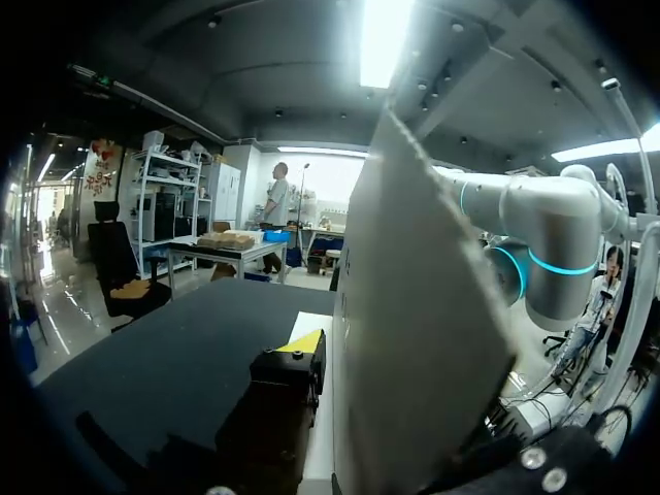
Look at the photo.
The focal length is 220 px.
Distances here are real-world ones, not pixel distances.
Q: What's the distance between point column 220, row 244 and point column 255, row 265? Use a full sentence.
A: The distance of point column 220, row 244 from point column 255, row 265 is about 8.0 feet.
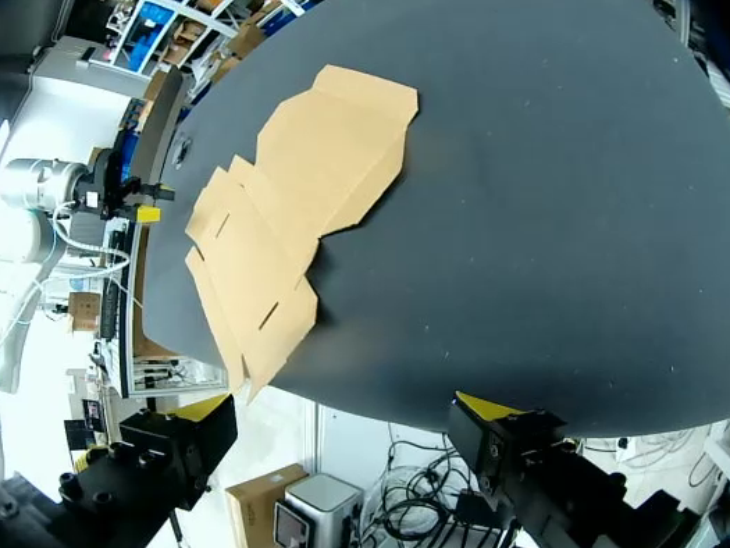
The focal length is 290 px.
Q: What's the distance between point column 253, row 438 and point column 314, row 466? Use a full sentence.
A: The distance of point column 253, row 438 from point column 314, row 466 is about 1.7 feet.
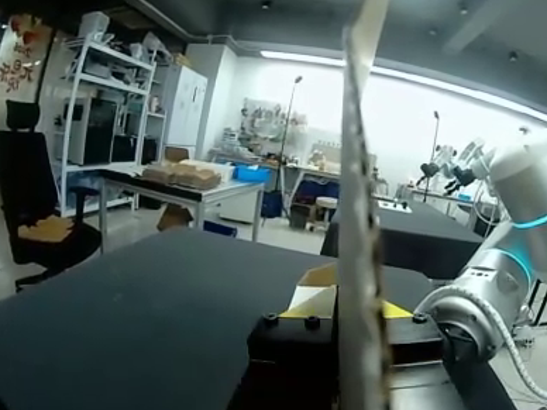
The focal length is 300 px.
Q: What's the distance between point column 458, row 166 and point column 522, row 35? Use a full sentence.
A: The distance of point column 458, row 166 from point column 522, row 35 is about 11.1 feet.
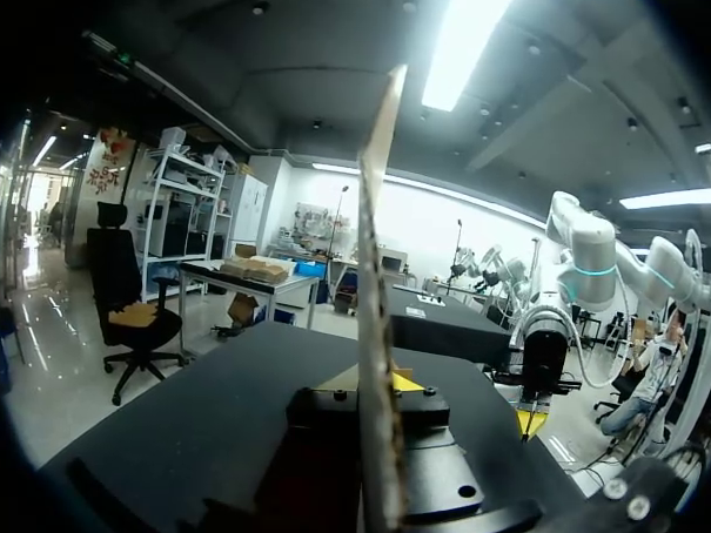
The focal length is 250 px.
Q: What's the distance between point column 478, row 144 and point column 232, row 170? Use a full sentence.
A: The distance of point column 478, row 144 from point column 232, row 170 is about 12.8 feet.
